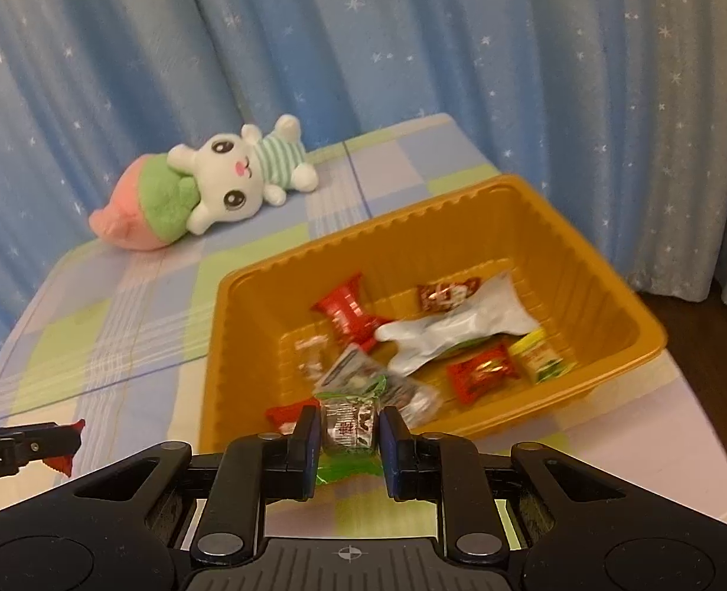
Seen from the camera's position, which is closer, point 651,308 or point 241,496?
point 241,496

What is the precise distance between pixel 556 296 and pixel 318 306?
0.614ft

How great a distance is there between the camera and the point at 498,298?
31.9 cm

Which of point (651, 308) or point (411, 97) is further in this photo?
point (651, 308)

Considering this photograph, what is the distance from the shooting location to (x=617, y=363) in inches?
7.90

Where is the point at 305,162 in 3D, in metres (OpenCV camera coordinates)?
(-0.079, -0.183, 0.588)

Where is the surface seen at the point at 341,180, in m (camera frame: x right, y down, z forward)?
(-0.029, -0.158, 0.595)

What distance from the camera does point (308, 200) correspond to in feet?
1.888

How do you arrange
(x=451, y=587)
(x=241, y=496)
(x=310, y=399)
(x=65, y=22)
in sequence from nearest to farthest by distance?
(x=451, y=587) → (x=241, y=496) → (x=310, y=399) → (x=65, y=22)

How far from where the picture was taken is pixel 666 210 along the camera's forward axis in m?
1.003

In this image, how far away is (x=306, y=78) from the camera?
73.4 cm

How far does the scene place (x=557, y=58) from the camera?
27.39 inches

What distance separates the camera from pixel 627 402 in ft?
0.805

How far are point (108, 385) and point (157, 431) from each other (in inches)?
4.65

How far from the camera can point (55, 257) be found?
0.843 metres

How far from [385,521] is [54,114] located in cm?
88.4

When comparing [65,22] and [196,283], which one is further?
[65,22]

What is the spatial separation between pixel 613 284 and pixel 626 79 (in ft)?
2.700

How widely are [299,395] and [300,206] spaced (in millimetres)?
306

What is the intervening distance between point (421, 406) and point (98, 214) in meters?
0.634

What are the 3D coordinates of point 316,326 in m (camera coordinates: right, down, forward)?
(-0.042, 0.027, 0.389)

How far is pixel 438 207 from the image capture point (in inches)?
14.16

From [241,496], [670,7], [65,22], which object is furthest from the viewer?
[670,7]
